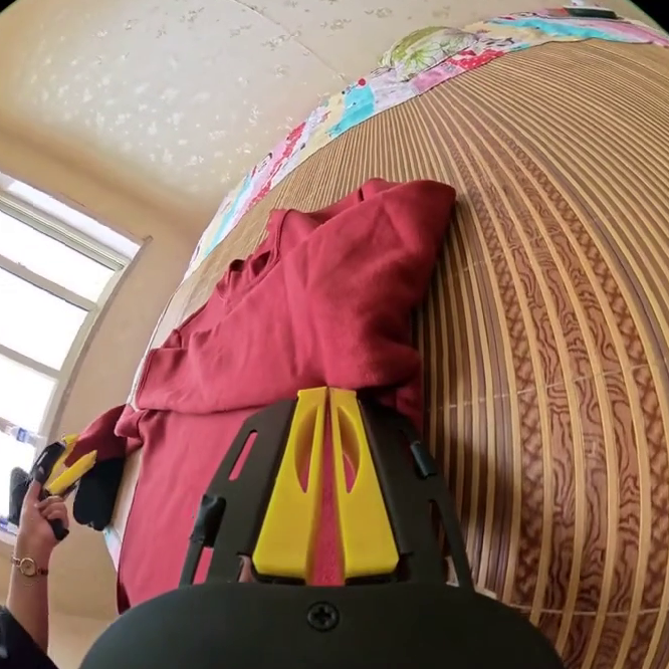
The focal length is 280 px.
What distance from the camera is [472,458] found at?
0.126 meters

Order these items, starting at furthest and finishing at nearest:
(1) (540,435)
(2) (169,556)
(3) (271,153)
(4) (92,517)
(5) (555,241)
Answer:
(3) (271,153) > (4) (92,517) > (2) (169,556) > (5) (555,241) > (1) (540,435)

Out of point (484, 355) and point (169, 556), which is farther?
point (169, 556)

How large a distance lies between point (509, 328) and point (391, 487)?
0.126m

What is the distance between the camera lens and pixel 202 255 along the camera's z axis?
1175mm

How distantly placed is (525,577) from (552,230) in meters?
0.204

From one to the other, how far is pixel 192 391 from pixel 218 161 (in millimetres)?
1835

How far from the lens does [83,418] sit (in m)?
1.206

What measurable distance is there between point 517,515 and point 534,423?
4.5 centimetres

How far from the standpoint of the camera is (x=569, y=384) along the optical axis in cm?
11.1

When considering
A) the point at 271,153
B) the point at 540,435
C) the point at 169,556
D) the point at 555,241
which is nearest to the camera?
the point at 540,435

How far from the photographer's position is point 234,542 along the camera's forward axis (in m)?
0.054

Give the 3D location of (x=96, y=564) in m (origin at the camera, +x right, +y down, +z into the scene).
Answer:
(-1.455, 1.268, 0.922)

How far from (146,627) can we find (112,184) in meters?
2.696

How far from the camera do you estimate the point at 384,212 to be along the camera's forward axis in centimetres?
22.9

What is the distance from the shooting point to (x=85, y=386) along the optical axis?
1.277 m

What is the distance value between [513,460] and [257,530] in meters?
0.121

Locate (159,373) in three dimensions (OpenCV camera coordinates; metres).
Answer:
(-0.331, 0.059, 0.471)

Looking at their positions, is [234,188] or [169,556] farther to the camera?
[234,188]

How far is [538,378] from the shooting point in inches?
4.88

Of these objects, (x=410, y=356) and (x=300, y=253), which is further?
(x=300, y=253)

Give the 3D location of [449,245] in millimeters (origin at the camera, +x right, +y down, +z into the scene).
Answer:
(92, -75, 219)

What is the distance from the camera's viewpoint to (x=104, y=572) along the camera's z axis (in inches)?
36.63
